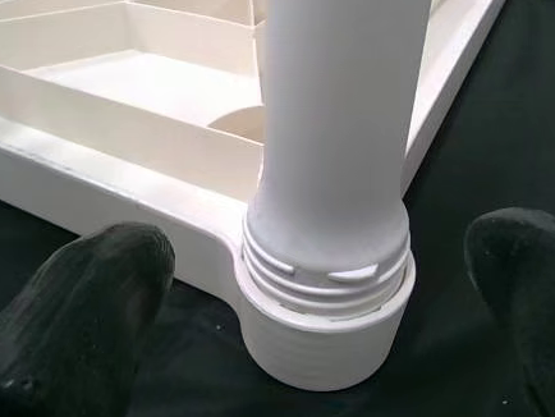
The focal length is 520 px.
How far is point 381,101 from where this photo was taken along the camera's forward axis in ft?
0.340

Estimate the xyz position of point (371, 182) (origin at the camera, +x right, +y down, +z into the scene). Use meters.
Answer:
(0.021, -0.006, 0.115)

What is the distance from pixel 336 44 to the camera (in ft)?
0.315

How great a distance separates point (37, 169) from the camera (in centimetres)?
17.5

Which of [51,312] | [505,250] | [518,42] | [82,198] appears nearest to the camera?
[51,312]

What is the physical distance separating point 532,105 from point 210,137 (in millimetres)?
192

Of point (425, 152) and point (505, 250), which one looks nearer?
point (505, 250)

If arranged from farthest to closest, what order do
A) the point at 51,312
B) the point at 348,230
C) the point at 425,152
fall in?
1. the point at 425,152
2. the point at 348,230
3. the point at 51,312

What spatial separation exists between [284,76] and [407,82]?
0.025 metres

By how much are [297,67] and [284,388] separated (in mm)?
84

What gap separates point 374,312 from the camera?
0.428ft

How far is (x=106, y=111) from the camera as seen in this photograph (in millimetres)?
177

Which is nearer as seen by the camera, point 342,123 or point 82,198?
point 342,123

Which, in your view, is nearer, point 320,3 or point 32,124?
point 320,3

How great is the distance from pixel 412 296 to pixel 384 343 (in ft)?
0.086

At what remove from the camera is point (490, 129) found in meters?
0.247

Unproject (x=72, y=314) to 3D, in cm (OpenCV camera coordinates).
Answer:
(-2.6, 1.3, 6.6)

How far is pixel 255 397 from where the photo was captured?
135mm

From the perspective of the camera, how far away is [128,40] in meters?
0.321

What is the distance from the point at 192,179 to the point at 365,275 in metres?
0.079

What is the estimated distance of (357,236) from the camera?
122mm

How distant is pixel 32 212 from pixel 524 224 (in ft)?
0.549

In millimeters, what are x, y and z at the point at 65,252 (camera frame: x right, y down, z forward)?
(-32, 7, 78)
